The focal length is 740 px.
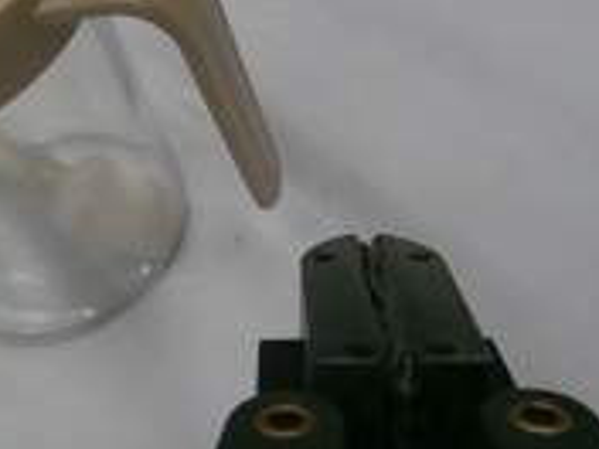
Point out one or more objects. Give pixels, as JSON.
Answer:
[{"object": "glass jar", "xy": [5, 175]}]

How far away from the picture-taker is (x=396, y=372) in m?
0.08

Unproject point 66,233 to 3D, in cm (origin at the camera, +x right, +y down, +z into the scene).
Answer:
(-5.5, 0.2, 17.5)

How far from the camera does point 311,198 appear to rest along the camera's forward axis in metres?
0.21

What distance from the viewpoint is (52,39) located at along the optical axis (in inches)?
5.44

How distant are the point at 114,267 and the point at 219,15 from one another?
0.07 meters

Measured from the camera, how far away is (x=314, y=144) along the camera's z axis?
22.5cm

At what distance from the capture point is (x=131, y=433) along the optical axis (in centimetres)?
18.1

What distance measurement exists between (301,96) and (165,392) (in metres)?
0.10

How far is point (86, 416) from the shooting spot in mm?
185

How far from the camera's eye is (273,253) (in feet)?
0.67

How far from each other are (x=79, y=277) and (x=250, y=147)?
55 mm

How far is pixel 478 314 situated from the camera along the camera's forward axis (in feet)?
0.60

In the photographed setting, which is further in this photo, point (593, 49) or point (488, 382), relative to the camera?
point (593, 49)

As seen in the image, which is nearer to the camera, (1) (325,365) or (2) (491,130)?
(1) (325,365)

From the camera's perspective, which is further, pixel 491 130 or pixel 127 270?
pixel 491 130

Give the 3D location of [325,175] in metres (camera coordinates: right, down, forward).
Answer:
(0.007, -0.014, 0.218)

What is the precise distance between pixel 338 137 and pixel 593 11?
9.4cm
